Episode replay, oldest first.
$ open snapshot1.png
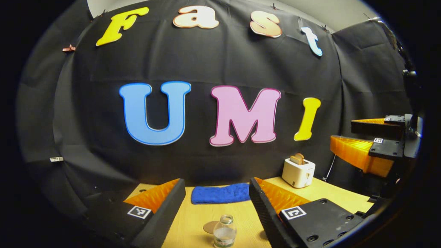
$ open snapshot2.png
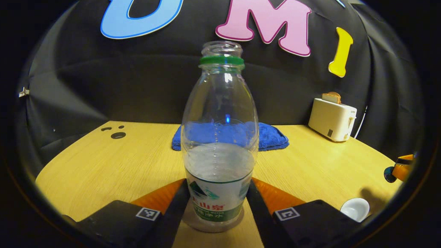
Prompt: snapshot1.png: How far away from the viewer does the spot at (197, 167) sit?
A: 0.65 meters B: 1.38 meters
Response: A

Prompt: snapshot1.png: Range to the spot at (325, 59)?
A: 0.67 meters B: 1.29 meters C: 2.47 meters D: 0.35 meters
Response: A

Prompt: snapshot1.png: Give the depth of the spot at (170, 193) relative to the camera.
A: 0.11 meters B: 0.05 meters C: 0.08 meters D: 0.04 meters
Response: A

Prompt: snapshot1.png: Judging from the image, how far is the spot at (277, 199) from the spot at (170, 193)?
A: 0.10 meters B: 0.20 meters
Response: A

